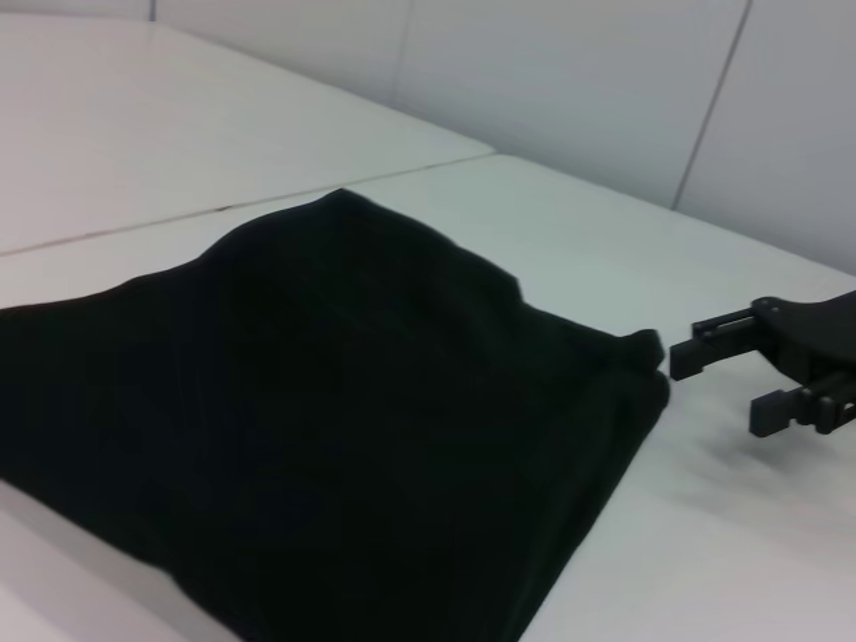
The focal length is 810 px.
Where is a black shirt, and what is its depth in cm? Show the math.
Location: (321, 430)
Endpoints: (53, 302), (578, 545)
Apparent span = √((578 − 53)² + (545 − 302)²) = 579 px
Real span ≈ 26.8 cm
Distance = focal length × real span ÷ apparent span = 810 × 26.8 ÷ 579 = 37.5 cm
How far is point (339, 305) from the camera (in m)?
0.459
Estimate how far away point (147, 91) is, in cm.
77.5
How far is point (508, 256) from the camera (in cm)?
61.5
